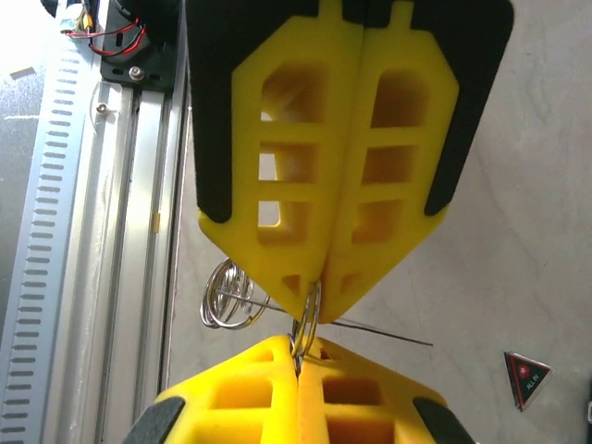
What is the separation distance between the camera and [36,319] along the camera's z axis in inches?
12.58

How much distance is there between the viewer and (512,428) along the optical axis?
41.3 centimetres

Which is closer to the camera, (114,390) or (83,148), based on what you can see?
(114,390)

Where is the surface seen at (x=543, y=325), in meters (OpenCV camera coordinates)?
(0.310, 0.125, 0.443)

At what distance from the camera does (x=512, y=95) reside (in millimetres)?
485

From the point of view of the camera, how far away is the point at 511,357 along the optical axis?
0.423m

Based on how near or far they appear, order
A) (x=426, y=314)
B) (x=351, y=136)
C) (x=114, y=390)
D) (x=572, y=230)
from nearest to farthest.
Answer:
(x=351, y=136) < (x=114, y=390) < (x=426, y=314) < (x=572, y=230)

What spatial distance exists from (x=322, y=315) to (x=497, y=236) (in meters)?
0.442

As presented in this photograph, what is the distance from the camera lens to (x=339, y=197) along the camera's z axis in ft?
0.218

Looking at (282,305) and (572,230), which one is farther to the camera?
(572,230)

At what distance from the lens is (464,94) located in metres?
0.061

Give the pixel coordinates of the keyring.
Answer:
(312, 313)

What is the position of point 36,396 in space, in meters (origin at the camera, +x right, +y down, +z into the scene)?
(-0.220, 0.150, 0.311)

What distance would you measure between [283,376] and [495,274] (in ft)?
1.455

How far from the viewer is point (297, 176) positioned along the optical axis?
6.7cm

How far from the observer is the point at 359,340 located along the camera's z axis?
0.386 metres

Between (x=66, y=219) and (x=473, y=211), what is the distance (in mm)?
446

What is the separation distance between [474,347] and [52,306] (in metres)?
0.442
